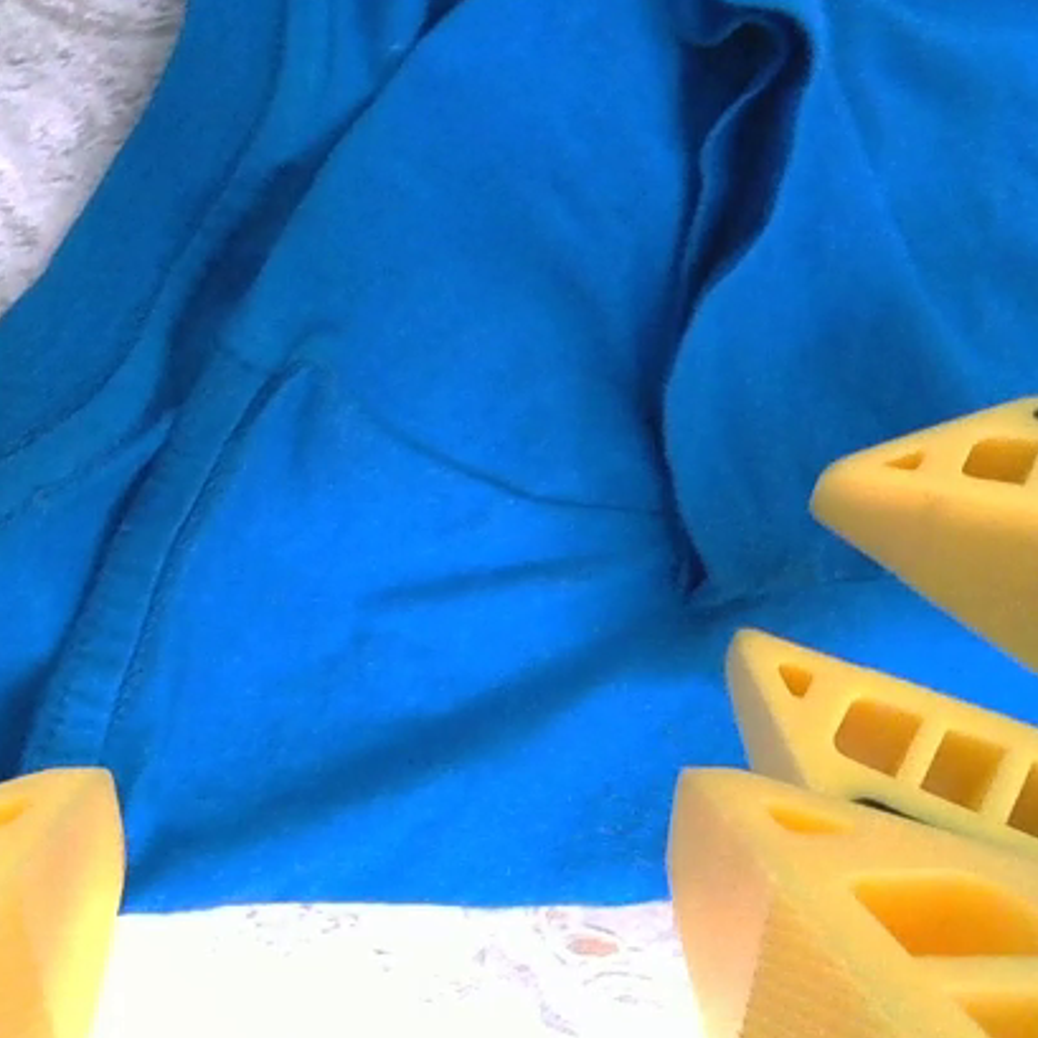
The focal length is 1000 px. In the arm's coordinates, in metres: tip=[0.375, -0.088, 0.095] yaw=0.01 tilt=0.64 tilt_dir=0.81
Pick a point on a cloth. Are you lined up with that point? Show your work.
Cloth: at (420, 602)
Spot straight below the gripper: (188, 672)
Offset right in the image: about 0.042 m
Offset up in the image: about 0.008 m
Image right, in the arm's axes = (cos(yaw), sin(yaw)) = (cos(0.01), sin(0.01)) = (1.000, 0.010)
Image up, in the arm's axes = (-sin(yaw), cos(yaw)) = (-0.010, 1.000)
Move = offset right * image right + offset up * image up = 0.042 * (1.000, 0.010) + 0.008 * (-0.010, 1.000) = (0.042, 0.008) m
New position = tip + move = (0.375, -0.088) + (0.042, 0.008) = (0.417, -0.080) m
Distance to move = sqrt(0.042^2 + 0.008^2) = 0.043 m
Lined up (within 0.02 m)? 0.043 >= 0.02, so no
